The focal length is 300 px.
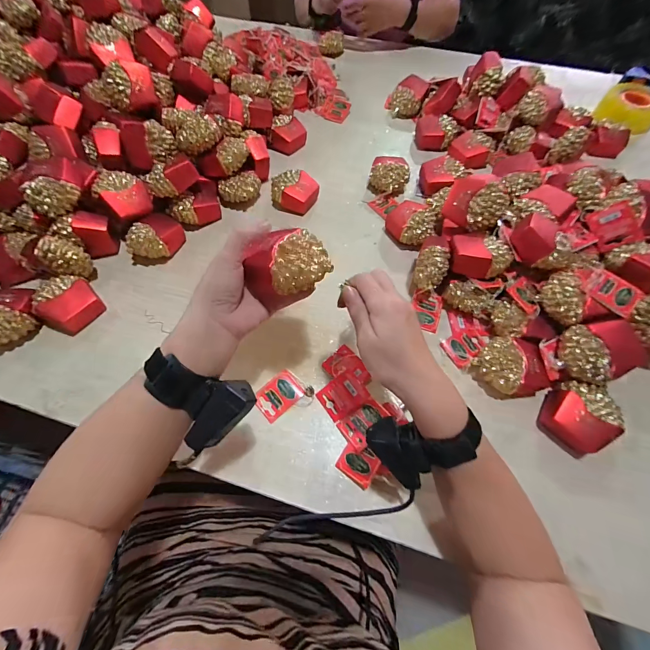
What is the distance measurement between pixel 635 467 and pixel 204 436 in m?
0.97

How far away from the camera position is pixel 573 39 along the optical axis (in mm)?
1547

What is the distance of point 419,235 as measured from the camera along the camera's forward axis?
49.6 cm

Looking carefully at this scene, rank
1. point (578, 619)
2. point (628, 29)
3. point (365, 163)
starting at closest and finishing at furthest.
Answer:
point (578, 619) → point (365, 163) → point (628, 29)

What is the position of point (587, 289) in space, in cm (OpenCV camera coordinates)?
(33.2, -4.6, 38.8)

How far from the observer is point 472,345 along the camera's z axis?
0.45m

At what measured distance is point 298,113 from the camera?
698 millimetres

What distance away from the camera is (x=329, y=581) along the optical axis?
433 mm

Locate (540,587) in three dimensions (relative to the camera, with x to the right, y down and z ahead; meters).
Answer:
(0.180, 0.218, 0.258)

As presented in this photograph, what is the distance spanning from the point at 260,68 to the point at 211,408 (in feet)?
2.85

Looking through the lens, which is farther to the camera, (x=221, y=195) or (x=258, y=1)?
(x=258, y=1)

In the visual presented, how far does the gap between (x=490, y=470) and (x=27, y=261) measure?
67.9 centimetres

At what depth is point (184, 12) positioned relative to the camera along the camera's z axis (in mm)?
720

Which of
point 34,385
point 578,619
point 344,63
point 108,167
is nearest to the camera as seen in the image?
point 578,619

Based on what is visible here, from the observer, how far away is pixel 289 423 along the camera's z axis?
39.5 cm

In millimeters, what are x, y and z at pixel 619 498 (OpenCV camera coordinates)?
(712, 418, 750)

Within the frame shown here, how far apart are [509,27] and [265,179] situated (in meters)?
2.06

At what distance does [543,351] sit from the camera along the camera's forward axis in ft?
1.30

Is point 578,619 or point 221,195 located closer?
point 578,619

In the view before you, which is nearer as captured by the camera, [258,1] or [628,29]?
[628,29]

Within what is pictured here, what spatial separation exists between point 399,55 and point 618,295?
82.0 centimetres

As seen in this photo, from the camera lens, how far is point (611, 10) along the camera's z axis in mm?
1486

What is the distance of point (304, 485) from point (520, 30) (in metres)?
2.46
